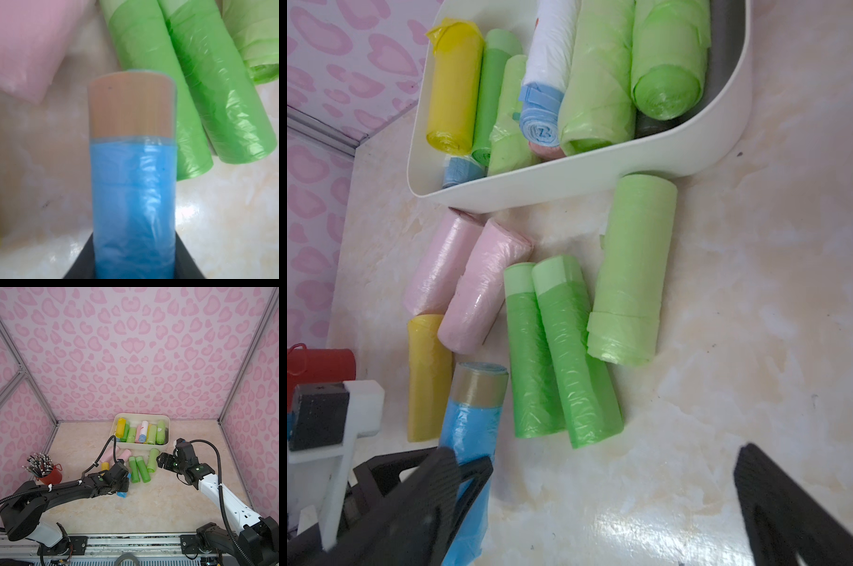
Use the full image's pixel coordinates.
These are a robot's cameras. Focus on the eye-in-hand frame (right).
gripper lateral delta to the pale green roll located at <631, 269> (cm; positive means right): 2.9
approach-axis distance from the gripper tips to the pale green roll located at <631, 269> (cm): 15.4
